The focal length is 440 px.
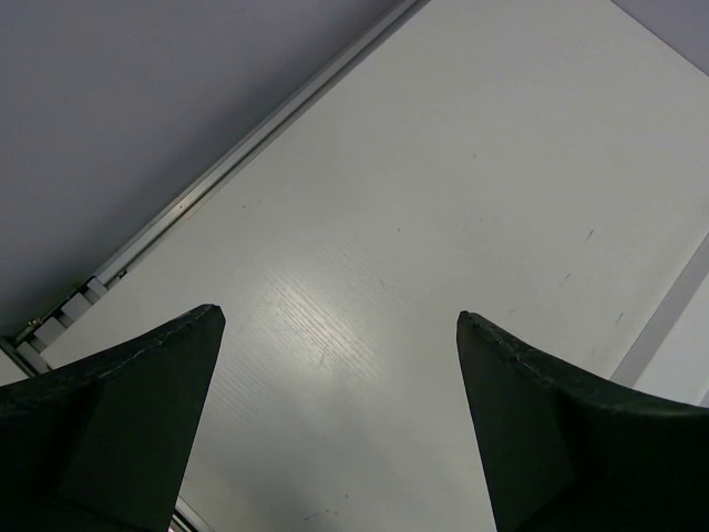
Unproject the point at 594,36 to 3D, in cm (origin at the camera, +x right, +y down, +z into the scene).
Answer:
(27.7, -27.1, 49.7)

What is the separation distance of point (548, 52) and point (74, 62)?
464 mm

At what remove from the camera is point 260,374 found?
375mm

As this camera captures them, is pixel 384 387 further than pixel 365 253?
No

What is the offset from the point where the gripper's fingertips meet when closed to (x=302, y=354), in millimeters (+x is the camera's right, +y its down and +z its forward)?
(-39, 57, 233)

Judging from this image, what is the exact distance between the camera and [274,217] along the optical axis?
0.408 meters

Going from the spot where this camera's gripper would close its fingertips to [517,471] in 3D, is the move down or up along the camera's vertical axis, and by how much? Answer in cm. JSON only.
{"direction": "down", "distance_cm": 2.7}

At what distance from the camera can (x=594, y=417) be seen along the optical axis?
6.4 cm

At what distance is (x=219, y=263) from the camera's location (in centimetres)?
39.3

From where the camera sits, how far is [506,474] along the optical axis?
0.099 metres

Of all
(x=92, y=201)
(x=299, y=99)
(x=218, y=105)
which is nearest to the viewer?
(x=92, y=201)

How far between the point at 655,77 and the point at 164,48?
51.8 cm

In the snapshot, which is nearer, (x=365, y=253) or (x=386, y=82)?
(x=365, y=253)

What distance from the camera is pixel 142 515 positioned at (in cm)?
9.8

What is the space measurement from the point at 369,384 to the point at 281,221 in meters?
0.169

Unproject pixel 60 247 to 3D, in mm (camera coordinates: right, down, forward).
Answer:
(-246, -19, 361)

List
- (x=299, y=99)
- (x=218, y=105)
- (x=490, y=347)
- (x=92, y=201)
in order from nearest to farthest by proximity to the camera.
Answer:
(x=490, y=347) → (x=92, y=201) → (x=218, y=105) → (x=299, y=99)

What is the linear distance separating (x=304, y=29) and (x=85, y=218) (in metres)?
0.265

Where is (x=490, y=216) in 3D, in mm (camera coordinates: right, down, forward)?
(135, -53, 431)

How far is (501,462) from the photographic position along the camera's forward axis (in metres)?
0.104

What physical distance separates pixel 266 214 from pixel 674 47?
510 millimetres

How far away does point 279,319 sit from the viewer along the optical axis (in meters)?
0.387

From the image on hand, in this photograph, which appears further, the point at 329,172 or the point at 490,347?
the point at 329,172

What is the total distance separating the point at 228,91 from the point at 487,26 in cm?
30.1

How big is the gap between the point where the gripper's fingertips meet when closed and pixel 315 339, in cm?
24.3

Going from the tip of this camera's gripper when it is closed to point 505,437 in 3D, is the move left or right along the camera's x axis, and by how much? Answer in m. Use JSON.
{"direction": "right", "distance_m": 0.041}

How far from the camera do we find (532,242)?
0.430 metres
